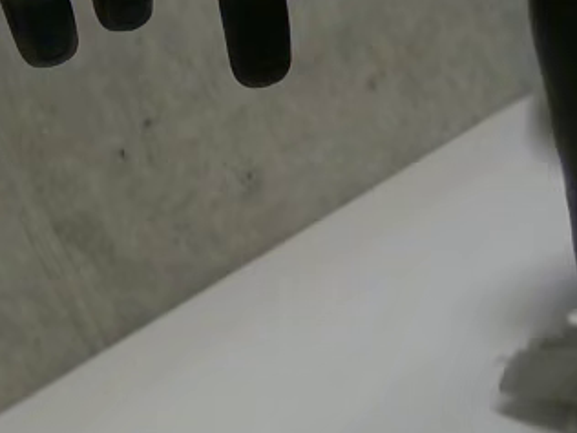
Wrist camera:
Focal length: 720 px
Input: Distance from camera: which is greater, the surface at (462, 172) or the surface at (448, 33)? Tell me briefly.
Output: Farther: the surface at (448, 33)
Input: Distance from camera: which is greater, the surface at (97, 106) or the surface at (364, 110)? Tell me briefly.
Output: Farther: the surface at (364, 110)
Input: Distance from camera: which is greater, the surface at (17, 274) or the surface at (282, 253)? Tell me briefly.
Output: Farther: the surface at (282, 253)
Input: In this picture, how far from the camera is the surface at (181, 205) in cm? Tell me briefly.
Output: Approximately 68.7 centimetres.
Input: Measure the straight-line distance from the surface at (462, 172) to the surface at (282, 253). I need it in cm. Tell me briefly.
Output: They're about 19.5 centimetres apart.
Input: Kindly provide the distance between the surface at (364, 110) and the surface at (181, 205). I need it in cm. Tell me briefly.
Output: Looks like 25.3 centimetres.
